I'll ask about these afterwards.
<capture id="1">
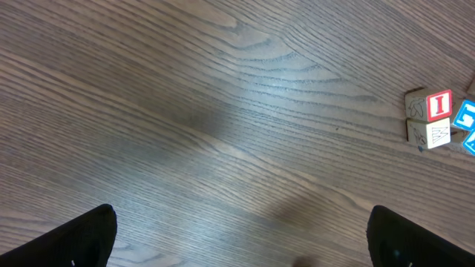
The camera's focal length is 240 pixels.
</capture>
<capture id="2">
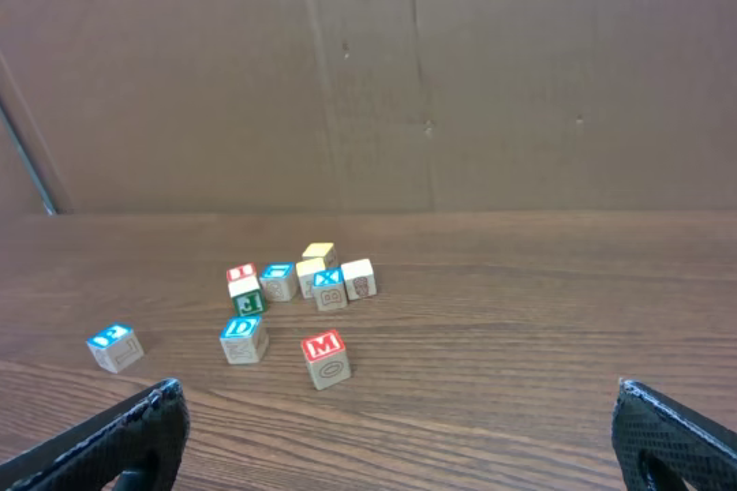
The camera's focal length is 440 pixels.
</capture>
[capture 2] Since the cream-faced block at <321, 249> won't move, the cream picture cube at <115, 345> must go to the right in the image to meet it.
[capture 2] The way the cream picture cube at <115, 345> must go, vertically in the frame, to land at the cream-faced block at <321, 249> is up.
